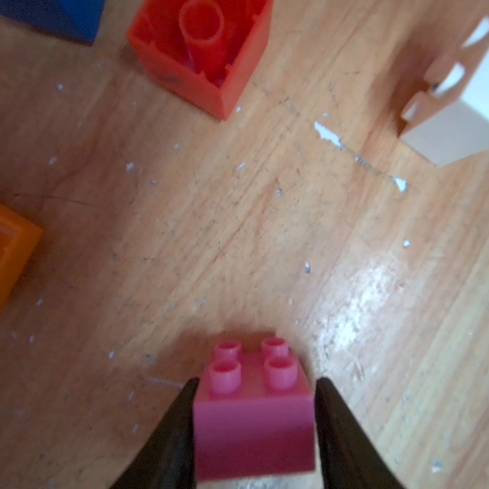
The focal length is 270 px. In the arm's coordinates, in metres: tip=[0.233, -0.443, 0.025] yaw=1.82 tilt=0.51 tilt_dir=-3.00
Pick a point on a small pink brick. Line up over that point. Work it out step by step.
Small pink brick: at (253, 427)
Going straight down, the gripper lands at: (257, 391)
Offset right in the image ≈ -0.002 m
Offset up in the image ≈ 0.003 m
Image right, in the arm's axes = (cos(yaw), sin(yaw)) = (cos(1.82), sin(1.82)) = (-0.247, 0.969)
Image up, in the arm's axes = (-sin(yaw), cos(yaw)) = (-0.969, -0.247)
Move = offset right · image right + offset up · image up = -0.002 · (-0.247, 0.969) + 0.003 · (-0.969, -0.247) = (-0.002, -0.003) m
Goal = tip + move = (0.233, -0.443) + (-0.002, -0.003) = (0.231, -0.446) m
Distance to move = √((-0.002)² + (-0.003)²) = 0.004 m
Already lined up (within 0.02 m)? 0.004 < 0.02, so yes
